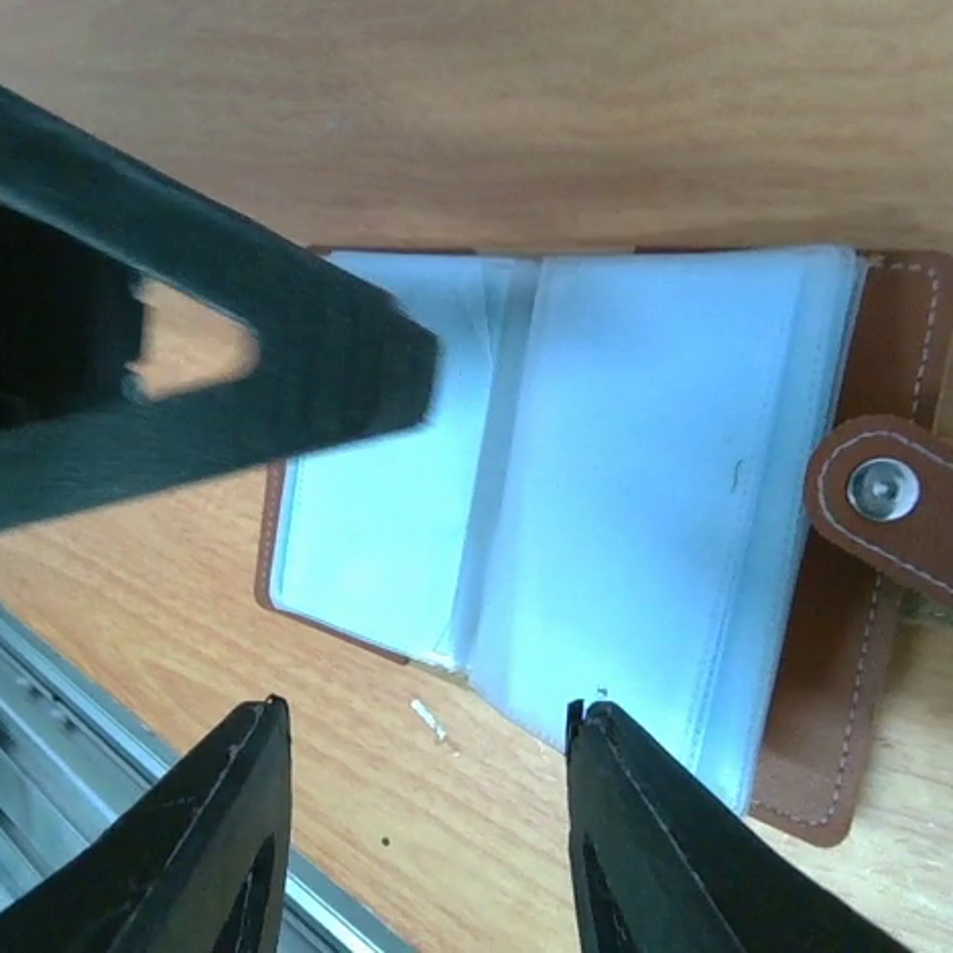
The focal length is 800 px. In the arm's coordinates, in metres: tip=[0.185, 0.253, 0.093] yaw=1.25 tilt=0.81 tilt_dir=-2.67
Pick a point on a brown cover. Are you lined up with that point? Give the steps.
Brown cover: pixel (846, 602)
Spot straight below the gripper: (634, 668)
Error right in the image ≈ 0.034 m
Error up in the image ≈ 0.013 m
Image right, in the arm's axes = (cos(yaw), sin(yaw)) = (cos(1.25), sin(1.25)) = (0.315, 0.949)
Image up, in the arm's axes = (-sin(yaw), cos(yaw)) = (-0.949, 0.315)
Move = error right × image right + error up × image up = 0.034 × (0.315, 0.949) + 0.013 × (-0.949, 0.315) = (-0.002, 0.036) m
Target = tip + move = (0.185, 0.253) + (-0.002, 0.036) = (0.183, 0.289) m
Distance to move = √((-0.002)² + 0.036²) = 0.036 m
Lined up (within 0.02 m)? 0.036 ≥ 0.02, so no
